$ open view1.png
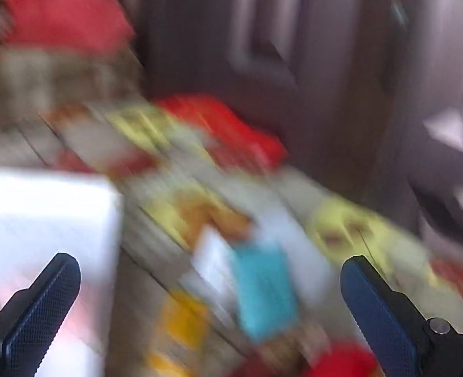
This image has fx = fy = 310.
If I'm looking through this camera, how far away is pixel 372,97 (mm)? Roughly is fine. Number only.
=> 480
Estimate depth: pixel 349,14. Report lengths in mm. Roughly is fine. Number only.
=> 552
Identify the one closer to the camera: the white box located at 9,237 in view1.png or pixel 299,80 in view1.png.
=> white box located at 9,237 in view1.png
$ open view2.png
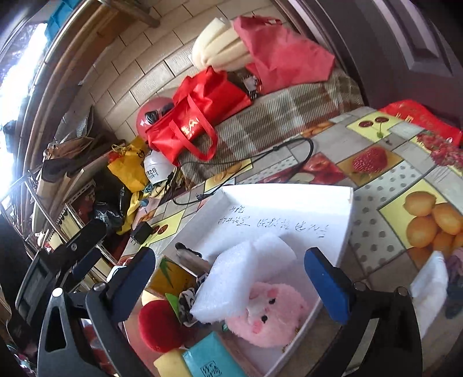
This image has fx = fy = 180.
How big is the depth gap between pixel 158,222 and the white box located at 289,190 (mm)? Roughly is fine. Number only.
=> 289
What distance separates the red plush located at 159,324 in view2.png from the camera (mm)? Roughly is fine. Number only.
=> 137
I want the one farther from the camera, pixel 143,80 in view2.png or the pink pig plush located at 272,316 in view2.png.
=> pixel 143,80 in view2.png
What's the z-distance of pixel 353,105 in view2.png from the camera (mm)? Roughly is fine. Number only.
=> 432
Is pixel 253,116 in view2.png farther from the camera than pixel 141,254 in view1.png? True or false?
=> true
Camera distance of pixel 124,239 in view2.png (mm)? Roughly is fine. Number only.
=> 1019
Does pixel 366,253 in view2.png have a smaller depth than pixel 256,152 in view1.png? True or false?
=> true
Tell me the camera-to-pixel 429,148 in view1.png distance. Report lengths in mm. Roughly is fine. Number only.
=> 548
